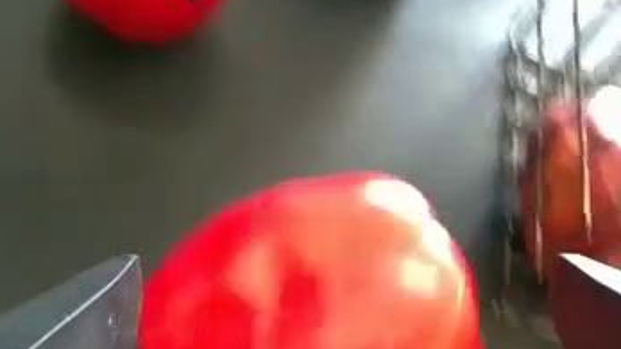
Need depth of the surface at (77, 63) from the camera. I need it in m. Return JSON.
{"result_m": 0.22}
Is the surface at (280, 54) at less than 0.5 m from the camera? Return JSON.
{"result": true}
